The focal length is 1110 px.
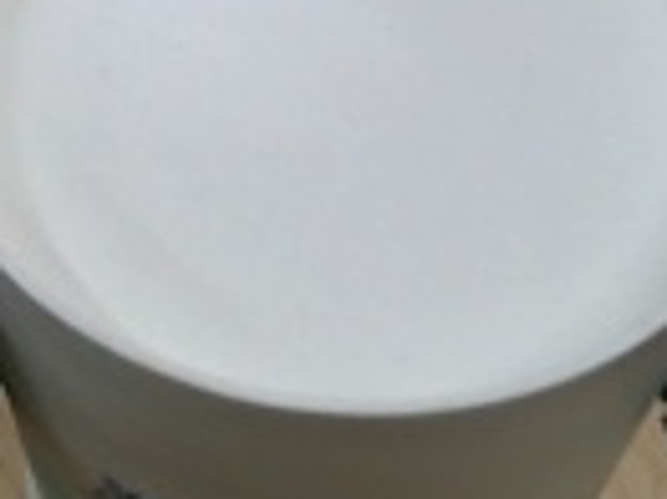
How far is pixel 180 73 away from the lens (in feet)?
0.239

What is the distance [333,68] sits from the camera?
0.074 metres

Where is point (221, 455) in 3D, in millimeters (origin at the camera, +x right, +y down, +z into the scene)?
(-6, 11, 63)

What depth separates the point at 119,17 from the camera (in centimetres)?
7.4

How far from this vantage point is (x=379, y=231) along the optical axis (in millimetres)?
69

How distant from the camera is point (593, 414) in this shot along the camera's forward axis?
2.64 inches

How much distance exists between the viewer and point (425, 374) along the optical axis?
6.4 centimetres

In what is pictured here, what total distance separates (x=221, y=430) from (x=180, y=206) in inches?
0.58

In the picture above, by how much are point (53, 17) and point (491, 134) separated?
0.100 ft

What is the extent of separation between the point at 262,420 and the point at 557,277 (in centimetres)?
2.0

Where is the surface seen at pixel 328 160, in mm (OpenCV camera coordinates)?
(0, -6, 71)

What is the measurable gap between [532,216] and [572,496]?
2.0 centimetres

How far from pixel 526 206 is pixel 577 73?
1.1cm

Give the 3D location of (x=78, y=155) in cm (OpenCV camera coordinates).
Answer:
(-1.6, -0.6, 6.9)

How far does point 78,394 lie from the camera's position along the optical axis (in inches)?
2.59

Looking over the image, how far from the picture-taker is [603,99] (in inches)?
2.91

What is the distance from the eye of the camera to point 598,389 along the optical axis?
6.4cm
